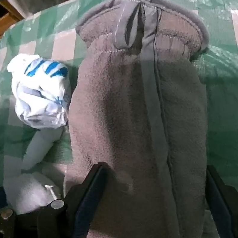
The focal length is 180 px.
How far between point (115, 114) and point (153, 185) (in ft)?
0.140

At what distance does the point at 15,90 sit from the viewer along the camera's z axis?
0.484 ft

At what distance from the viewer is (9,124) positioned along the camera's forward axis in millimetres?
186

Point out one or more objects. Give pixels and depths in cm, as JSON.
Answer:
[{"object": "big grey fleece mitt", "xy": [137, 123], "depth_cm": 9.7}]

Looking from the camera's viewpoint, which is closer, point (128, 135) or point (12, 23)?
point (128, 135)

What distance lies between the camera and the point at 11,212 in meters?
0.071

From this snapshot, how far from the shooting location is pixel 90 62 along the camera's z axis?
0.368 ft

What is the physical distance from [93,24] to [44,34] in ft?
0.357

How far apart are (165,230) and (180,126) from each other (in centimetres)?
5.6

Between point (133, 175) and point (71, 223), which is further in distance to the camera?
point (133, 175)

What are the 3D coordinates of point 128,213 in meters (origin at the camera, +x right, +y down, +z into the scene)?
(0.003, 0.051, 0.091)

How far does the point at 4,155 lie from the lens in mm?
181

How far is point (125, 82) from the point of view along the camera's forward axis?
10.2cm

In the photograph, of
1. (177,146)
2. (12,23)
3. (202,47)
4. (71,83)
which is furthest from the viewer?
(12,23)

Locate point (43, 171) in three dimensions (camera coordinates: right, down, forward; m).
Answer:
(-0.075, 0.049, 0.166)

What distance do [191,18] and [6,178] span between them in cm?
23.4

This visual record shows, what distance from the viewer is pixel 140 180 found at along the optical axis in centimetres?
9.2

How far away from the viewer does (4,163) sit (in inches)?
7.06
